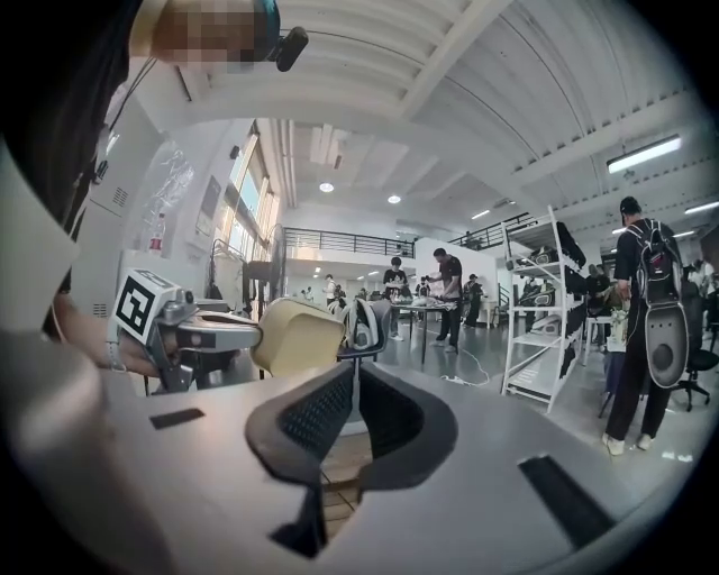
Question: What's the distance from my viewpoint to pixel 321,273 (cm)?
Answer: Maybe 571.8 cm.

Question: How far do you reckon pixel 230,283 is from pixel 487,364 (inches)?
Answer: That's roughly 138.3 in.

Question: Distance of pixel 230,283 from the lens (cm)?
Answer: It's 200.7 cm away.

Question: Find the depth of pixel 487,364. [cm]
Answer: Around 169.4 cm.

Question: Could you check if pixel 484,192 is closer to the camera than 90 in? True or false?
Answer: false

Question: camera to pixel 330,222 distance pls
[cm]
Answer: About 604.4 cm.

